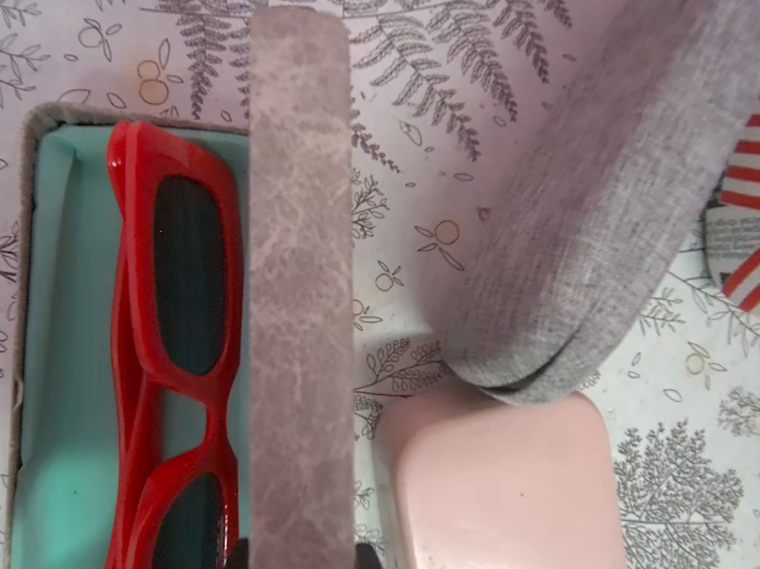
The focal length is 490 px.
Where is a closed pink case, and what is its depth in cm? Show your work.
Position in the image: (508, 548)
Edges: (395, 559), (622, 532)
Apparent size = √((622 - 395)² + (559 - 532)²) = 229 px
True size ≈ 6.9 cm
Distance = focal length × true size / apparent size = 490 × 6.9 / 229 = 14.8 cm
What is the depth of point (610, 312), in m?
0.11
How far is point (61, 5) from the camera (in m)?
0.15
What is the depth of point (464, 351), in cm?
13.6
